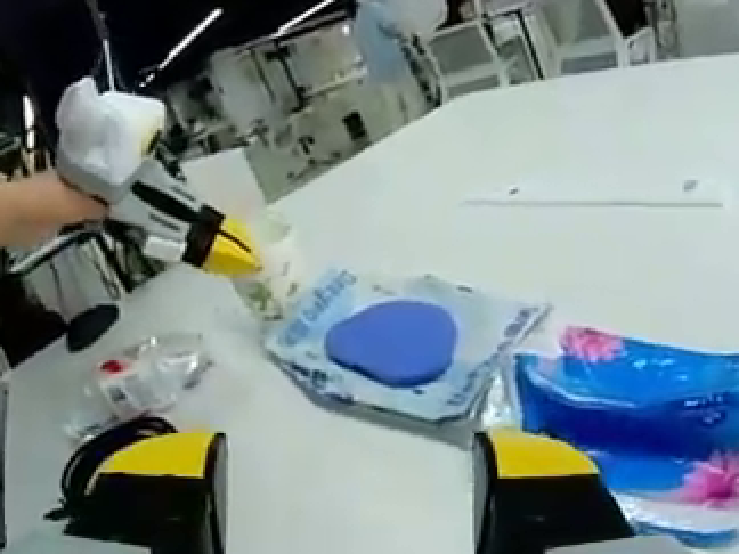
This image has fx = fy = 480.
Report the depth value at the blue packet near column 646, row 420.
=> 7.1 in.
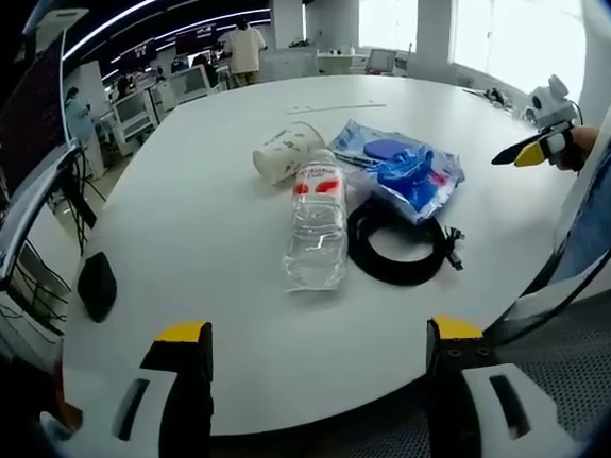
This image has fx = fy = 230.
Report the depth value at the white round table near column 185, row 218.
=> 10.7 in.
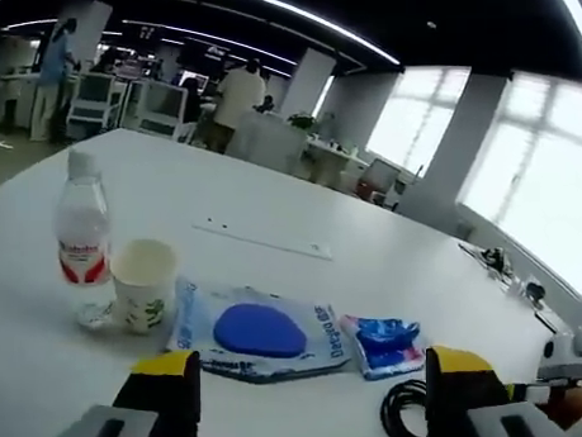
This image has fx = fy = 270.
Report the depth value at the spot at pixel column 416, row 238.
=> 38.6 in.
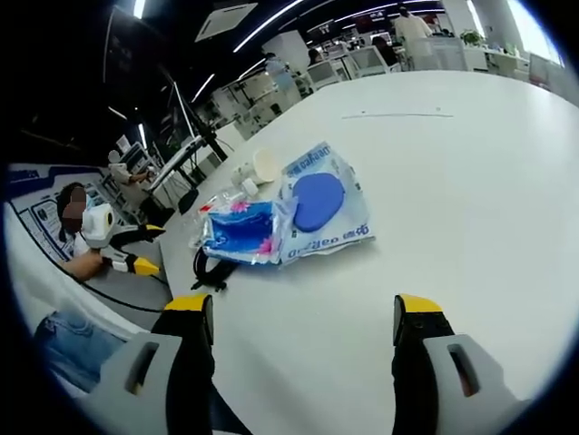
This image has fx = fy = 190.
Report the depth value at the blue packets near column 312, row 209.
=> 9.8 in.
